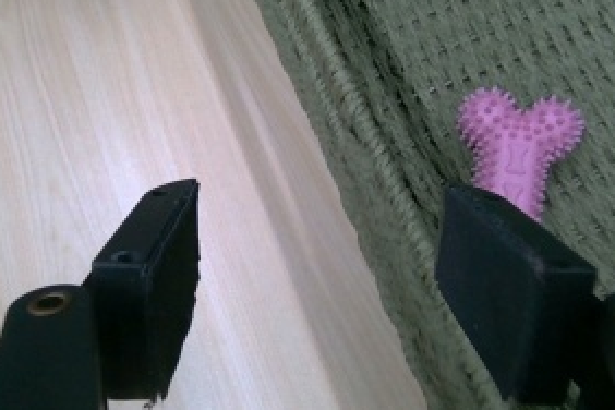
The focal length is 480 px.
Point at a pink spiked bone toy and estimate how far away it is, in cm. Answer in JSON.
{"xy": [517, 140], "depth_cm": 22.6}
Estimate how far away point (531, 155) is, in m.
0.22
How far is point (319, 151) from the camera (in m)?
0.28
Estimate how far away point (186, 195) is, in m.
0.10
